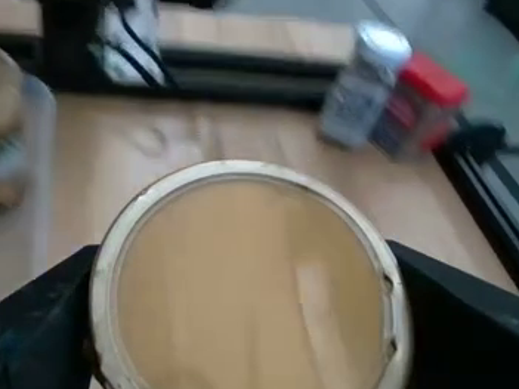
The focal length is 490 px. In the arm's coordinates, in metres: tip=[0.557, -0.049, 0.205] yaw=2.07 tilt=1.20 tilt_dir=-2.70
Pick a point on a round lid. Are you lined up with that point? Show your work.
Round lid: pixel (246, 293)
Going straight down, the gripper lands at: (235, 273)
Offset right in the picture ~ -0.002 m
Offset up in the picture ~ -0.016 m
Picture right, in the arm's axes = (cos(yaw), sin(yaw)) = (cos(2.07), sin(2.07)) = (-0.479, 0.878)
Picture up, in the arm's axes = (-sin(yaw), cos(yaw)) = (-0.878, -0.479)
Move = offset right * picture right + offset up * picture up = -0.002 * (-0.479, 0.878) + (-0.016) * (-0.878, -0.479) = (0.015, 0.006) m
Target = tip + move = (0.557, -0.049) + (0.015, 0.006) = (0.572, -0.043) m
Distance to move = sqrt(0.015**2 + 0.006**2) = 0.016 m
Lined up (within 0.02 m)? 0.016 < 0.02, so yes
